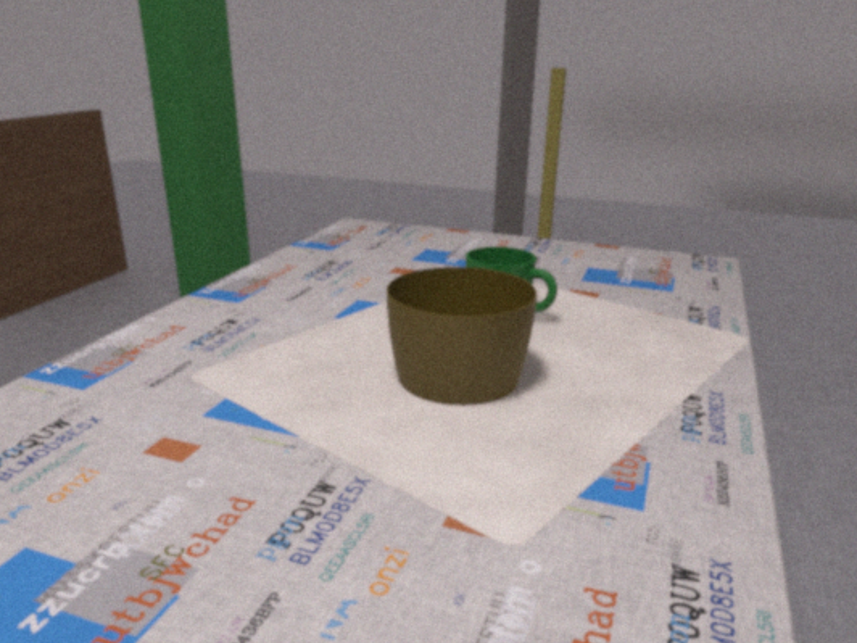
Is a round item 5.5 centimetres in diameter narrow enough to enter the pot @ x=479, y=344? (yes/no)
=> Yes.
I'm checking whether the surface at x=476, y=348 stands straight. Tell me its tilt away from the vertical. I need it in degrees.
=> 5
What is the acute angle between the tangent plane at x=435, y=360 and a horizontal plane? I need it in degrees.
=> 83
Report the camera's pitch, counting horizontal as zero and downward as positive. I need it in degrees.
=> 22
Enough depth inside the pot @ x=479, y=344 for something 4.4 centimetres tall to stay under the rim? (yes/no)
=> Yes.
